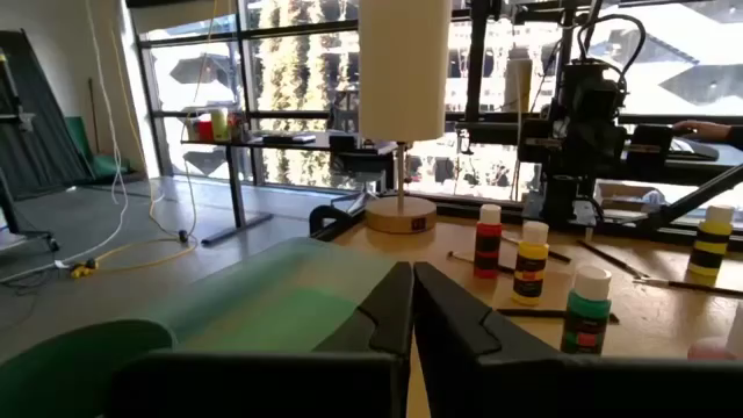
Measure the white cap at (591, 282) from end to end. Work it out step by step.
Physical span ~ 2.8 cm
Edges: (589, 300), (594, 268)
Span in pixels = sqrt((594 - 589)**2 + (300 - 268)**2) = 32 px
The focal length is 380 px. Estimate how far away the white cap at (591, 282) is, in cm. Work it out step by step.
Distance = focal length * physical span / span in pixels = 380 * 2.8 / 32 = 33.2 cm
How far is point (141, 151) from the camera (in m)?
4.468
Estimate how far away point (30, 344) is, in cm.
170.1
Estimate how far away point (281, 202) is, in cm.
381.2
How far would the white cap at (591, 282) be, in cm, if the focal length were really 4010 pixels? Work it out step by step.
Distance = focal length * physical span / span in pixels = 4010 * 2.8 / 32 = 350.9 cm
